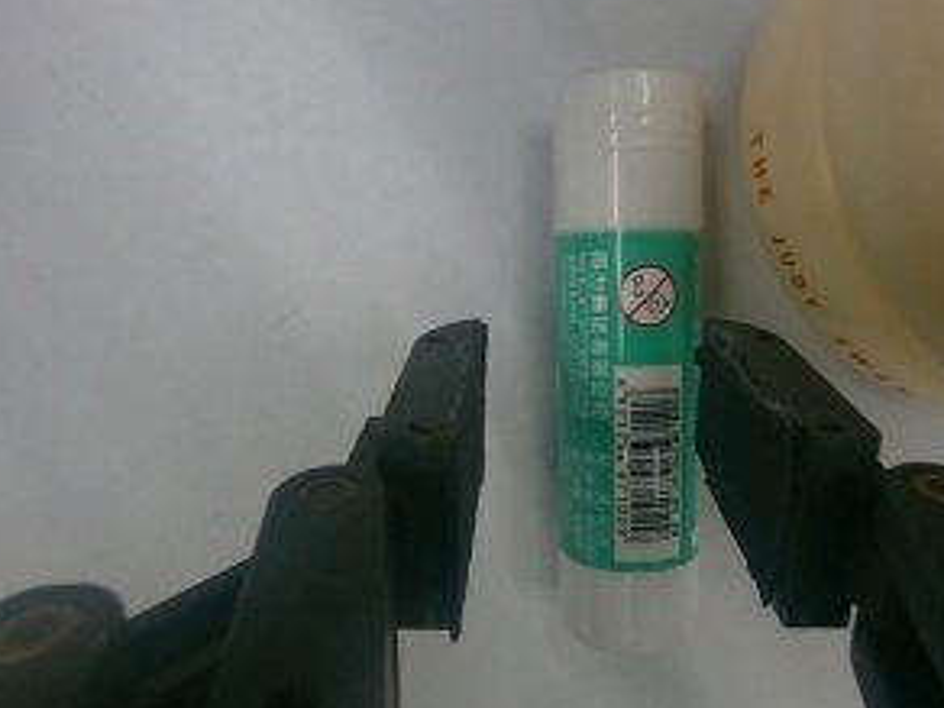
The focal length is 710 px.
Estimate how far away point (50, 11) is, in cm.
13.0
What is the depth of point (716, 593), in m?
0.14
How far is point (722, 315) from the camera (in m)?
0.14
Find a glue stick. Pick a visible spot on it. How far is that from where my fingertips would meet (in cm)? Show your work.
Where the fingertips would meet: at (584, 376), depth ≈ 11.2 cm
Glue stick: at (628, 127), depth ≈ 11.0 cm
Forward = object depth - fingertip depth = 11.0 - 11.2 = -0.2 cm
Right of the fingertips ≈ 0.7 cm
Down from the fingertips ≈ -3.9 cm
Straight-line distance = sqrt(forward^2 + right^2 + down^2) = sqrt((-0.2)^2 + 0.7^2 + (-3.9)^2) = 4.0 cm
